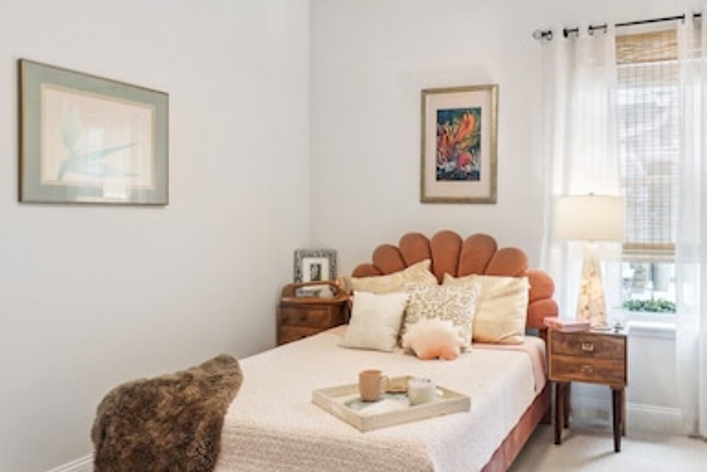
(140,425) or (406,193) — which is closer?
(140,425)

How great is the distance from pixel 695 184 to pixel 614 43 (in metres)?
0.99

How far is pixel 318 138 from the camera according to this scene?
4824 mm

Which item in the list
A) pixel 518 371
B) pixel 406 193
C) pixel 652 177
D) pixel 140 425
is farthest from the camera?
pixel 406 193

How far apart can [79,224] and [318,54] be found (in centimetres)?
237

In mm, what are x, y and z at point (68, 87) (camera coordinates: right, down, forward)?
(-1343, -710, 3076)

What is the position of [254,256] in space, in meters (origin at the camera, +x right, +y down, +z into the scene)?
(-0.66, 0.13, 4.30)

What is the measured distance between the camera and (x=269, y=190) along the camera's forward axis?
4.43 metres

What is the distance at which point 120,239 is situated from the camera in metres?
3.38

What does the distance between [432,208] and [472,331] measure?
1.12m

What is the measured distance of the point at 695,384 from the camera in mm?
3543

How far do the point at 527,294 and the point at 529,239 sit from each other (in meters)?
0.47

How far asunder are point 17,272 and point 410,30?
116 inches

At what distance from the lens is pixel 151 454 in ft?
7.70

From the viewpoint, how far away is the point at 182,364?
3774 millimetres

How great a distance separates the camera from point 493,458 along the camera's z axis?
102 inches

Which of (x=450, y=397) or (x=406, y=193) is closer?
(x=450, y=397)

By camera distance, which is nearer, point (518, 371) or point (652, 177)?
point (518, 371)

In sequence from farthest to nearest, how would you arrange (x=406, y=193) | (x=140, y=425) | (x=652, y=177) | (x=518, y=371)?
(x=406, y=193)
(x=652, y=177)
(x=518, y=371)
(x=140, y=425)

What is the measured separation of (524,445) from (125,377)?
84.3 inches

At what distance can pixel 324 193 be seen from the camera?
482 centimetres

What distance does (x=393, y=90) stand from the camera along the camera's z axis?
4518mm

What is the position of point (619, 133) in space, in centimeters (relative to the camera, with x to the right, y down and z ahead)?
(165, -64, 373)
